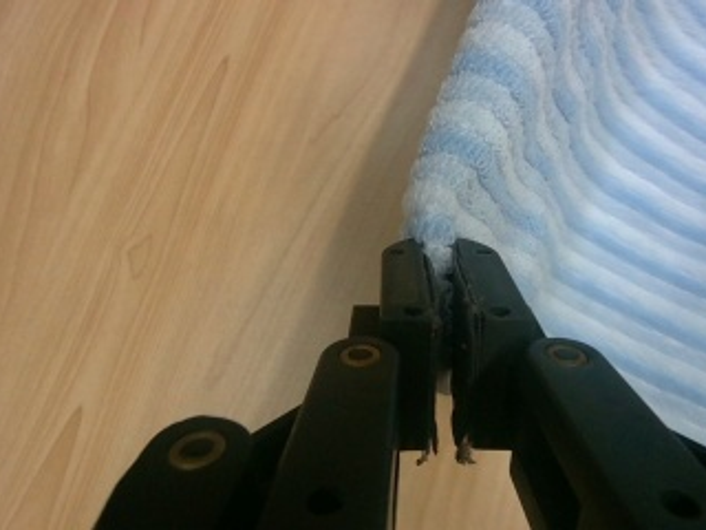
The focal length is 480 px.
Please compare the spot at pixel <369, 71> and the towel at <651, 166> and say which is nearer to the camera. towel at <651, 166>
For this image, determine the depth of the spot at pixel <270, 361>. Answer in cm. 21.5
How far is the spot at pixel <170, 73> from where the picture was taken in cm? 24.1
